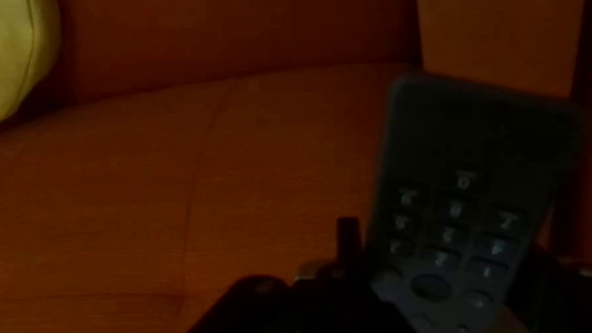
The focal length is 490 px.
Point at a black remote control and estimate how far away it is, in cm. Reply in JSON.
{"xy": [481, 140], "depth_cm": 11.8}
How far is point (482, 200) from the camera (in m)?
0.127
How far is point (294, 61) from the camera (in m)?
0.508
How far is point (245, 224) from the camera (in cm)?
37.0
